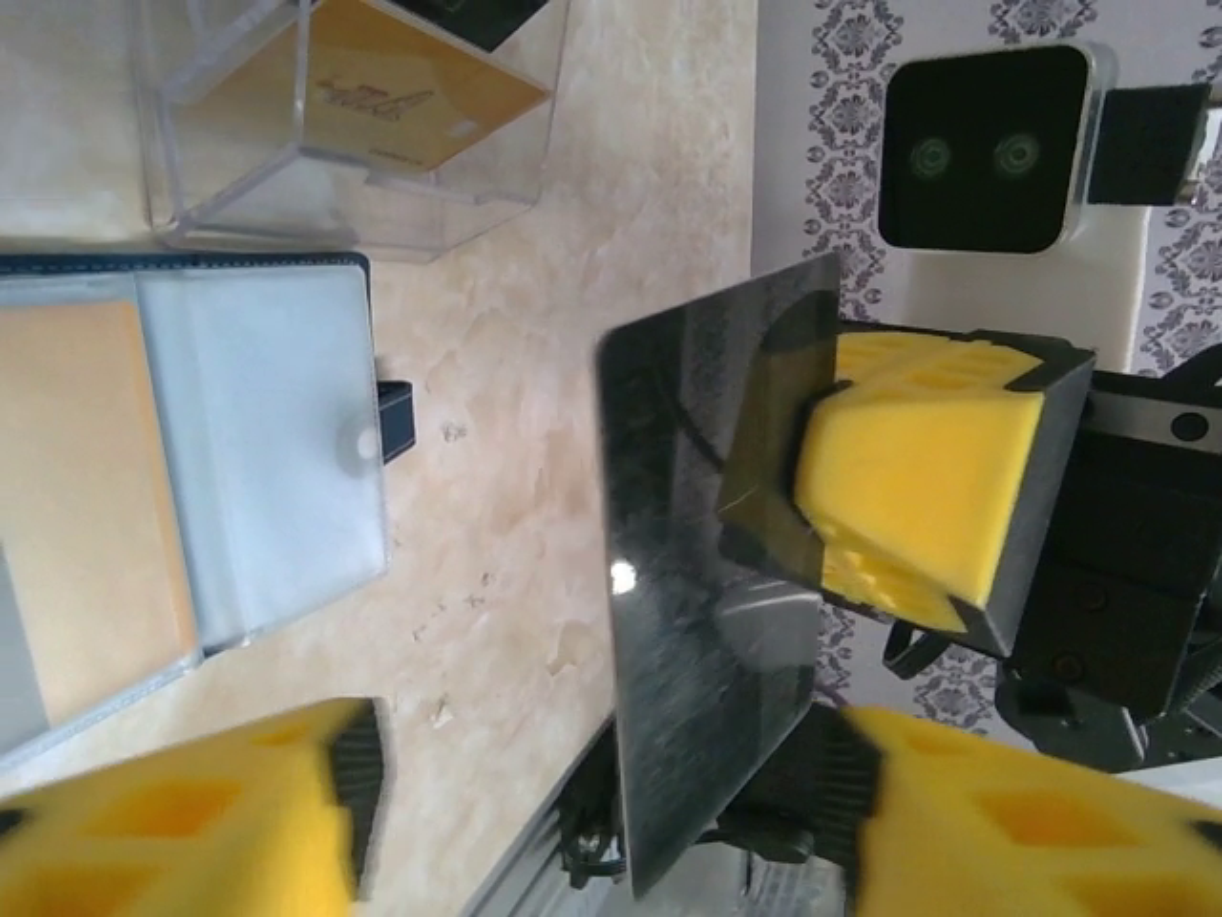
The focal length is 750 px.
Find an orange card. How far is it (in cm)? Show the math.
Location: (86, 516)
Edge pixels: (46, 306), (116, 691)
Size in the image = √((116 - 46)² + (691 - 306)²) = 391 px
Actual size ≈ 8.4 cm
Distance from the camera = focal length × actual size / size in the image = 750 × 8.4 / 391 = 16.1 cm
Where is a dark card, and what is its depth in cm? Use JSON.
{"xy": [707, 574], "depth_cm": 10.0}
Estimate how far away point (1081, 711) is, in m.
0.242
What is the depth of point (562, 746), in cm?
41.1
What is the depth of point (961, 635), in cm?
13.2
